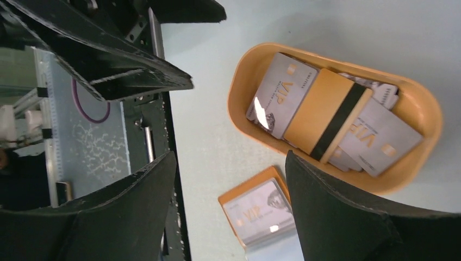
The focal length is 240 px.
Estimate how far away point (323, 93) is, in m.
0.24
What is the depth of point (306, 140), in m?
0.25
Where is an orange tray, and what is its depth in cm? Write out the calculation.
Position in the image: (417, 109)
Opposite edges: (237, 68), (429, 153)
Apparent size = √((429 - 237)² + (153 - 68)²) = 210 px
Physical size ≈ 19.0 cm
Distance from the camera = focal length × physical size / apparent size = 240 × 19.0 / 210 = 21.7 cm
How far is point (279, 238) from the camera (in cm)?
27.8
